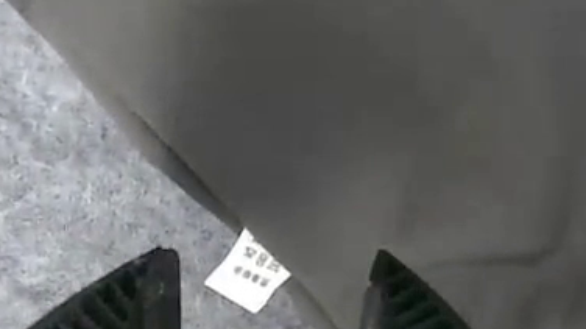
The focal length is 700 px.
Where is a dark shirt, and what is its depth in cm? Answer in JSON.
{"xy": [343, 16], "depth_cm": 12.6}
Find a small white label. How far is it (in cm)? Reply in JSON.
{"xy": [248, 270], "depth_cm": 13.9}
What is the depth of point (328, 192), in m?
0.136
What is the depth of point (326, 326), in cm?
15.2
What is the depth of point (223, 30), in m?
0.126
